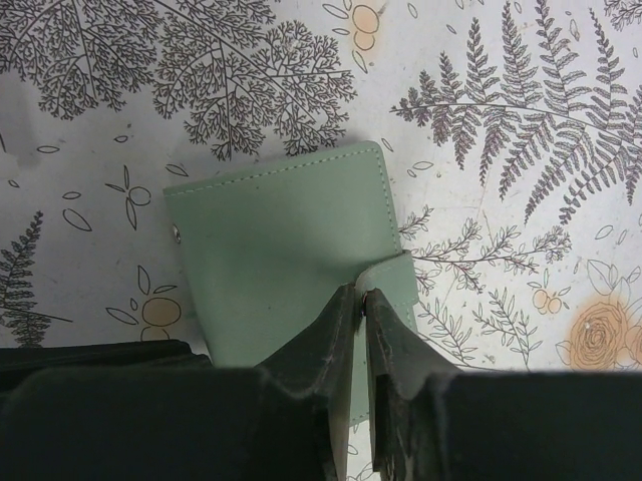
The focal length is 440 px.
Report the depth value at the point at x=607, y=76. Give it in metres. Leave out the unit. 0.195
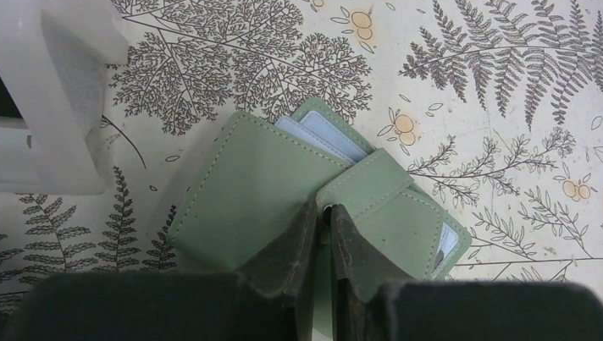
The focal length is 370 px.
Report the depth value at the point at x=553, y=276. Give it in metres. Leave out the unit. 0.184
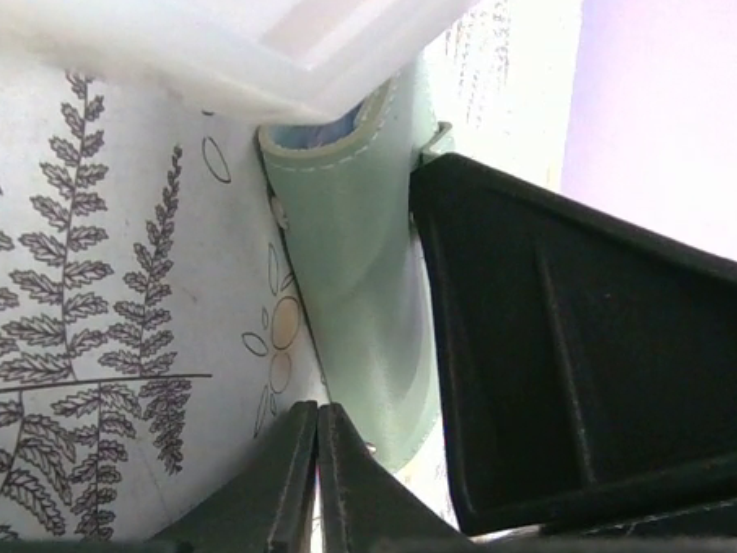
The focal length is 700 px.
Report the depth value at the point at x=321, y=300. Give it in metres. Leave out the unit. 0.140
